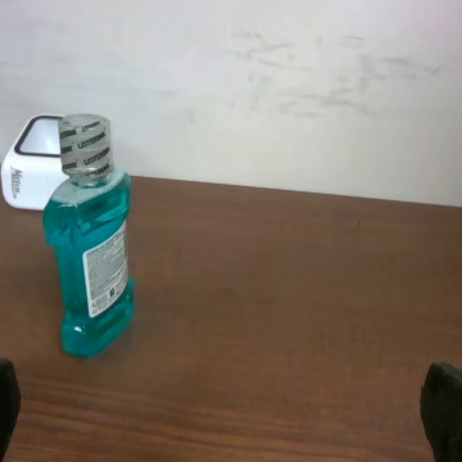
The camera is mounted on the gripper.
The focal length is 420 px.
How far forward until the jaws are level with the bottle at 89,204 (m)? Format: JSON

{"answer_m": 0.173}

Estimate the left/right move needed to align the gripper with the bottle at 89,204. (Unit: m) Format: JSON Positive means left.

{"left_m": 0.083}

